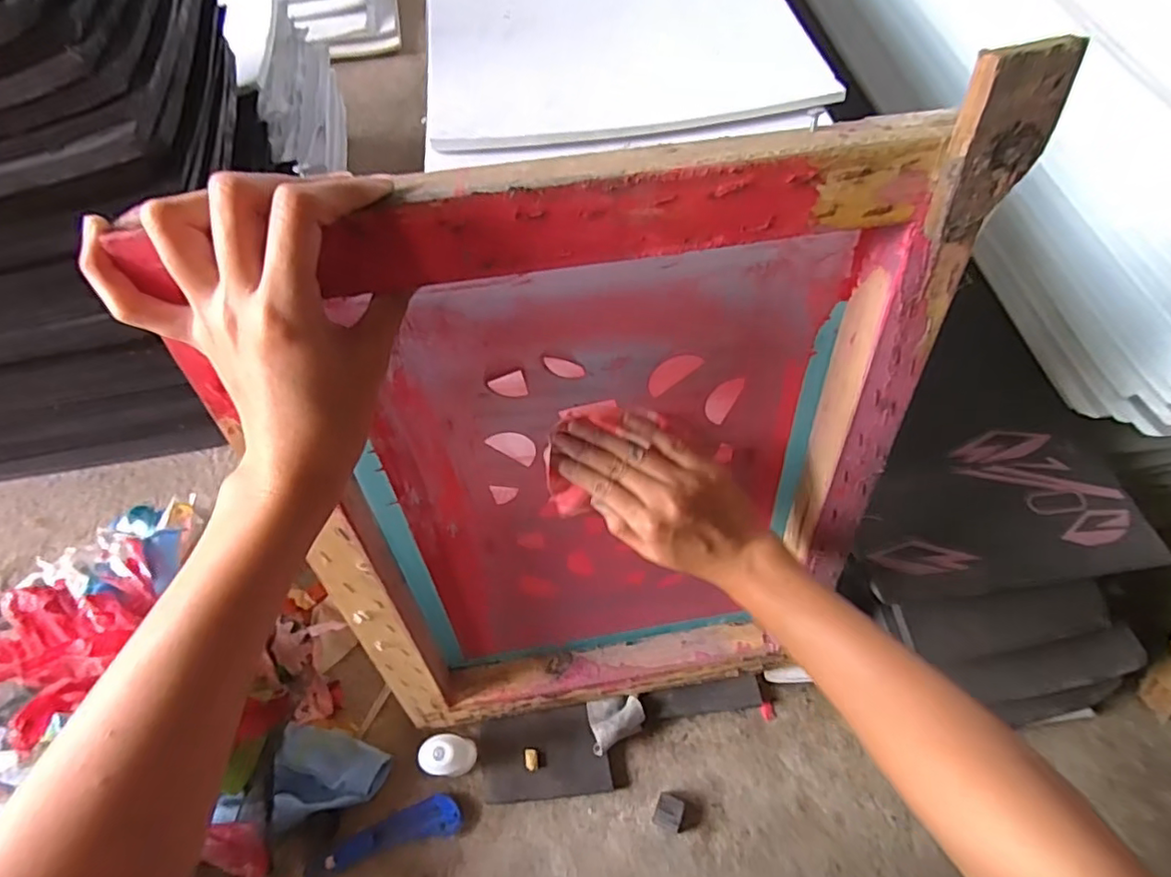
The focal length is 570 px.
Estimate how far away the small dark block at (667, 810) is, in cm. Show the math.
Edge pixels: (675, 794), (665, 830)
Actual span ≈ 3.3 cm
Span in the image = √((675 − 665)² + (830 − 794)²) = 37 px
Depth = focal length × actual span ÷ span in the image = 570 × 3.3 ÷ 37 = 50.8 cm
